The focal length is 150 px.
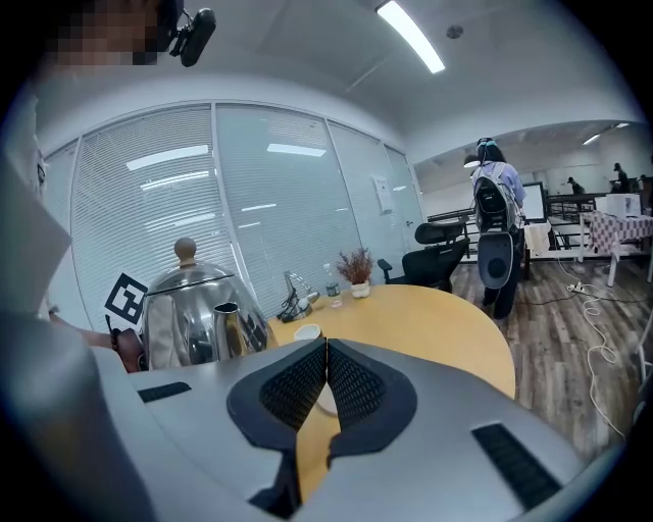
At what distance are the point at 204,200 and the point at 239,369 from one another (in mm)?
1035

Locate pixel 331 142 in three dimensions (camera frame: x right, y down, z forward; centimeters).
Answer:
(3.2, -121.1, 132.5)

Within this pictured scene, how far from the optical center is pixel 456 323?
383mm

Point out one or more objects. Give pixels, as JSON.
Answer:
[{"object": "kettle", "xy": [194, 316]}]

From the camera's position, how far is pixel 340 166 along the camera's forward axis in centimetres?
137.5

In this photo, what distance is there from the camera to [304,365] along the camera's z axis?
8.2 cm

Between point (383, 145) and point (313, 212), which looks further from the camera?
point (383, 145)

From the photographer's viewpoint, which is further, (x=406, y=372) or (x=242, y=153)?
(x=242, y=153)

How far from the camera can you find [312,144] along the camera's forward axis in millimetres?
1195

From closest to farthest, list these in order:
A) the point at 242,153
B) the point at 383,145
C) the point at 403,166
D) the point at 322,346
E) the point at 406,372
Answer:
the point at 406,372 < the point at 322,346 < the point at 242,153 < the point at 383,145 < the point at 403,166

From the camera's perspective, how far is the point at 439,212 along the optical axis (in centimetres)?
297.1

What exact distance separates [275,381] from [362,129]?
2.437 metres

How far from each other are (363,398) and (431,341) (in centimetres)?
43.3

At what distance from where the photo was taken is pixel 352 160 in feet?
4.903

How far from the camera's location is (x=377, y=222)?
1.673 meters

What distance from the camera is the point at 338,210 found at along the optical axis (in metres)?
1.327

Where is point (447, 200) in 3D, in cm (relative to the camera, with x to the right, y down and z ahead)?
(262.2, -136.0, 275.6)

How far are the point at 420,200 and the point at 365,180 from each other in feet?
5.688
